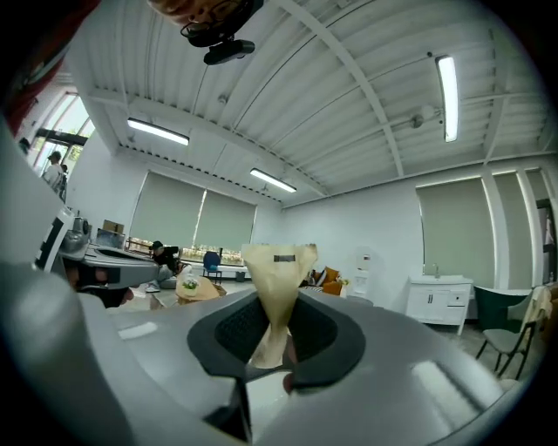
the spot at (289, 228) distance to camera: 4.51 metres
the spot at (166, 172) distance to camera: 2.84 metres
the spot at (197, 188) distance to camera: 3.44 metres
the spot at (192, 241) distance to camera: 3.32 metres
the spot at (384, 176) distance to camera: 2.28 metres
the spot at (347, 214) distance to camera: 3.02 metres
